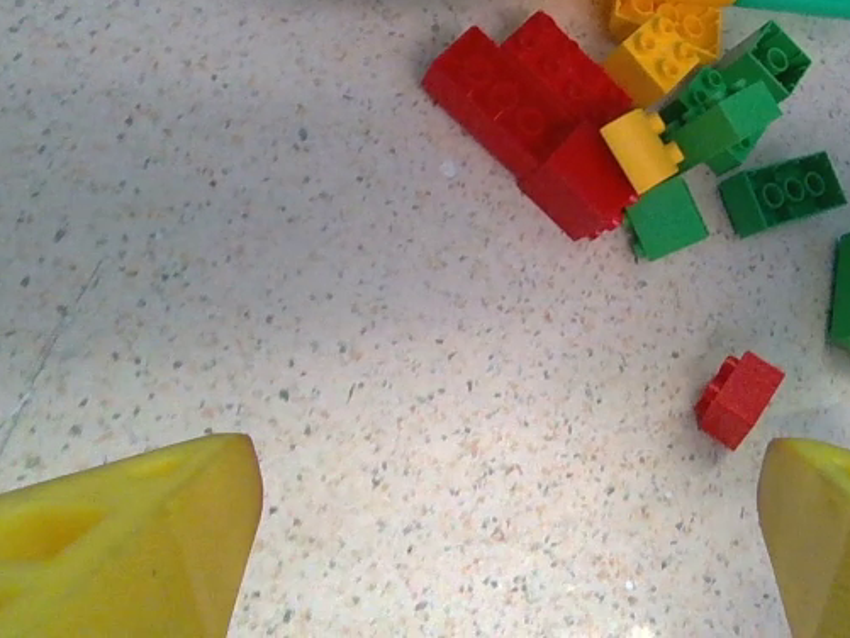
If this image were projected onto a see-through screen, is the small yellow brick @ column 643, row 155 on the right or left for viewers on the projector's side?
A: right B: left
A: right
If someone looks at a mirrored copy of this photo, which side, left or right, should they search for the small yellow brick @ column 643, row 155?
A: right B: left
B: left
